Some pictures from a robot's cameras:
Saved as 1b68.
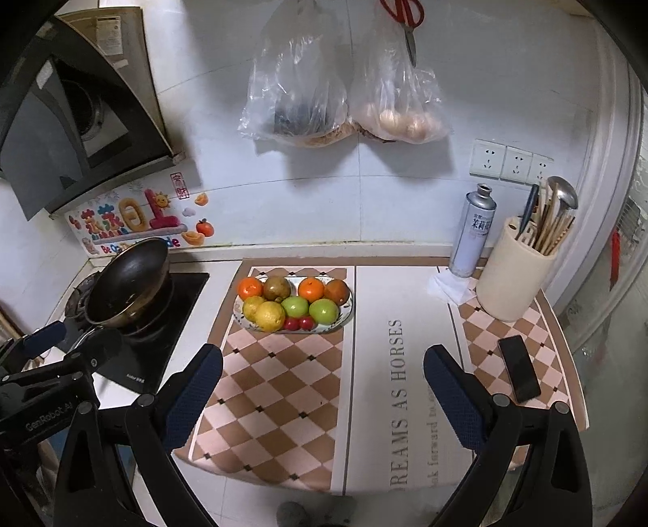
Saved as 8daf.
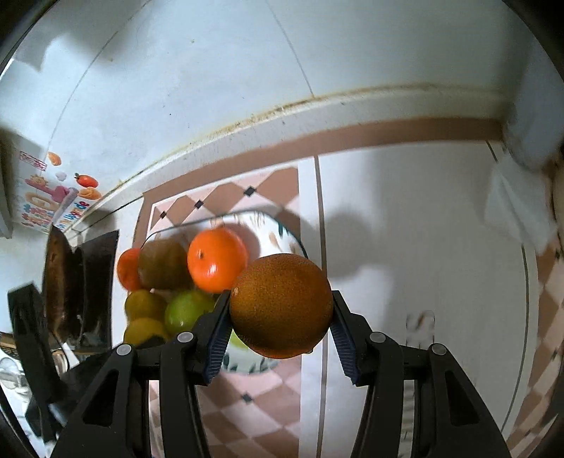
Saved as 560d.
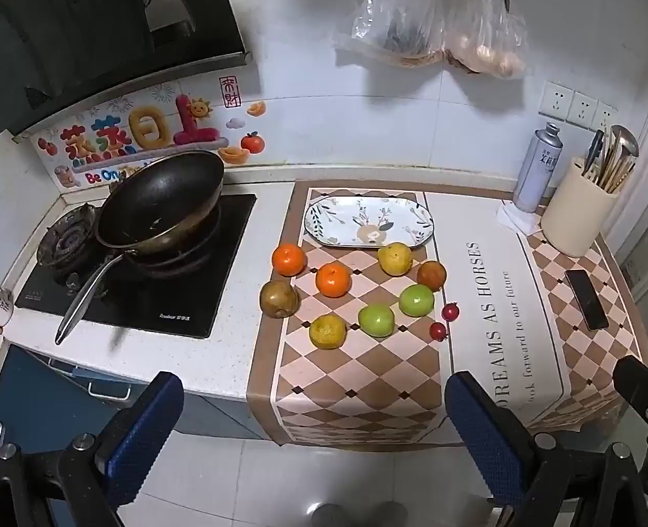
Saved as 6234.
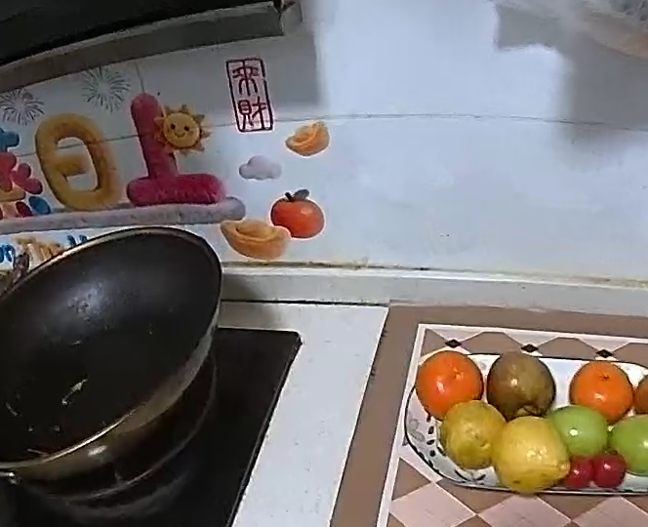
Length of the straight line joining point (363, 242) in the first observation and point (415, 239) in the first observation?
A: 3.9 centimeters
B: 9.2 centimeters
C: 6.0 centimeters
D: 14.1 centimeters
D
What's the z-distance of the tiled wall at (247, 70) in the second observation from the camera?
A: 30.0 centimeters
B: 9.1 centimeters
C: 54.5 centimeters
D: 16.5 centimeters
D
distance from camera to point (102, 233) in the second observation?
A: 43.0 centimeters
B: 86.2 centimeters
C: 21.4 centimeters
A
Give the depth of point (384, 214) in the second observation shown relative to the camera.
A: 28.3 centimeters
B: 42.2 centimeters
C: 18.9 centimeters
C
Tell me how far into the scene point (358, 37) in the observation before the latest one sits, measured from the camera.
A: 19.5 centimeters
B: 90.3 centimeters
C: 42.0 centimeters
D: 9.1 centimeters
C
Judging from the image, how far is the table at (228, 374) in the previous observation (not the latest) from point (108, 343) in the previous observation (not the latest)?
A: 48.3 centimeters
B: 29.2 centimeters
B
